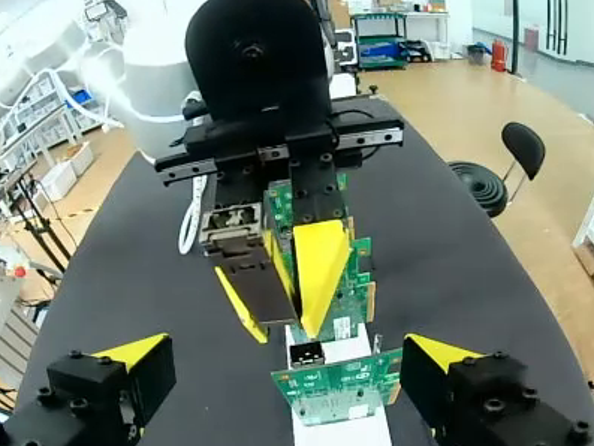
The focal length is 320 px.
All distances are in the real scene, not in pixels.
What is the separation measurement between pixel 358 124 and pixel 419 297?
8.92 inches

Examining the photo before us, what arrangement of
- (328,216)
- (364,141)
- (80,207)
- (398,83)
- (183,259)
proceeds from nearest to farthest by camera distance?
(328,216) → (364,141) → (183,259) → (80,207) → (398,83)

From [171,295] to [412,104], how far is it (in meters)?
2.631

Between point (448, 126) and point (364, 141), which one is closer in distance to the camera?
point (364, 141)

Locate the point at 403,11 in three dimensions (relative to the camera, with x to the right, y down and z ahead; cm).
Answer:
(129.6, -261.6, 309.2)

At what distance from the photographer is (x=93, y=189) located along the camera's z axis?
2.414 m

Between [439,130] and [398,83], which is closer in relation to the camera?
[439,130]

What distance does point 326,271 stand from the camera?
129 millimetres

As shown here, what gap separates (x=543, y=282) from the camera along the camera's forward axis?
1.022m

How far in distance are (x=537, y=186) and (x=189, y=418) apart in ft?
6.497

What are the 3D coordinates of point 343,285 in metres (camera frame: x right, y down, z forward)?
(0.032, 0.043, 0.215)

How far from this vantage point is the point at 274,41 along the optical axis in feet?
0.454

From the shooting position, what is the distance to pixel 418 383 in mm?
87

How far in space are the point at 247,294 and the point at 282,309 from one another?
1.7 centimetres

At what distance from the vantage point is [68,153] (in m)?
2.840

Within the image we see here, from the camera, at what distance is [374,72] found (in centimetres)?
326.1

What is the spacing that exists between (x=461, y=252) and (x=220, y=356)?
11.97 inches

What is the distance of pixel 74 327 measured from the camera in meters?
0.349

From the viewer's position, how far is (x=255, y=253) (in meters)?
0.118

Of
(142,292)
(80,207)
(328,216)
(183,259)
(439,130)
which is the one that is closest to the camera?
(328,216)

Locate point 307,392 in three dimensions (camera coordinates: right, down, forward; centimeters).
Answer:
(0.6, 9.2, 15.4)

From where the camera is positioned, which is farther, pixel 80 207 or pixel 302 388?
pixel 80 207

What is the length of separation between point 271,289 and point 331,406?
4.12 inches
